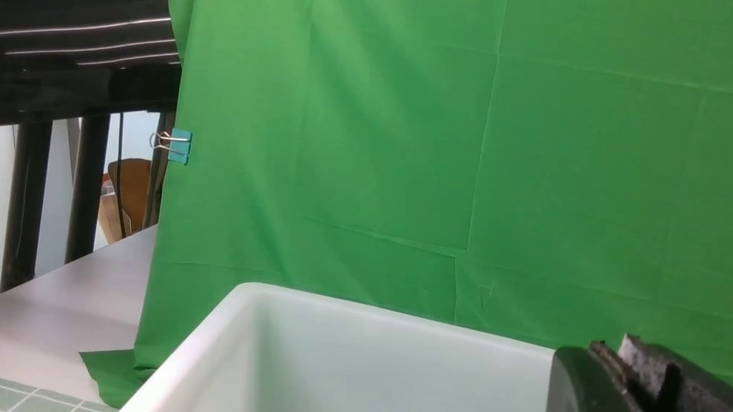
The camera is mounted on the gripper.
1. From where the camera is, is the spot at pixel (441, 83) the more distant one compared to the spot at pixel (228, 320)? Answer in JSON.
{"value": true}
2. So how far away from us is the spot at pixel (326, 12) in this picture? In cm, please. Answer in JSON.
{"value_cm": 60.2}
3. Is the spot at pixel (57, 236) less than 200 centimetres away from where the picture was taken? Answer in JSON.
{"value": true}
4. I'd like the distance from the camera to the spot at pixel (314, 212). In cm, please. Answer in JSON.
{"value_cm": 63.3}
